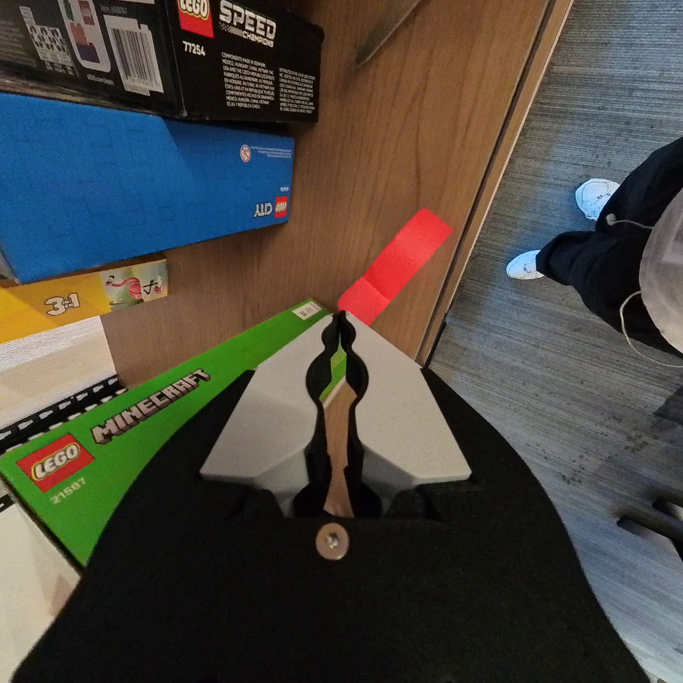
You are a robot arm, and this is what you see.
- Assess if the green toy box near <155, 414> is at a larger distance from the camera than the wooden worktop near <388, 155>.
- no
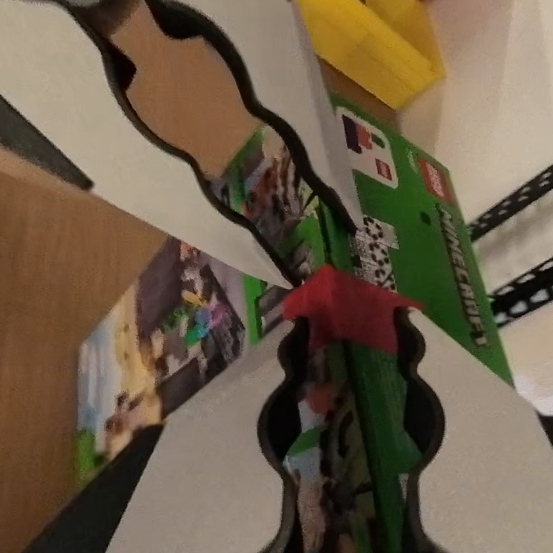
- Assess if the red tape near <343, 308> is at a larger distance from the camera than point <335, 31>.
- no
